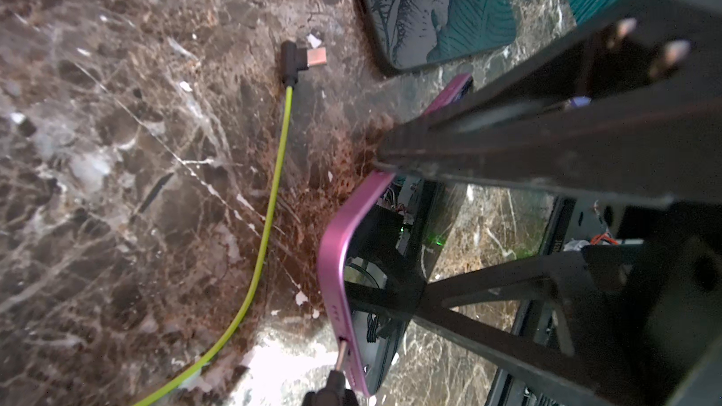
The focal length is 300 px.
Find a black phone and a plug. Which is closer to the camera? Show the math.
Black phone: pixel (433, 20), depth ≈ 18.6 cm
Plug: pixel (297, 58), depth ≈ 13.1 cm
Compare the depths: 13.1 < 18.6
Closer to the camera: plug
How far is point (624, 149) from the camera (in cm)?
5.4
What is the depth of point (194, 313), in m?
0.112
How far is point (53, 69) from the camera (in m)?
0.094
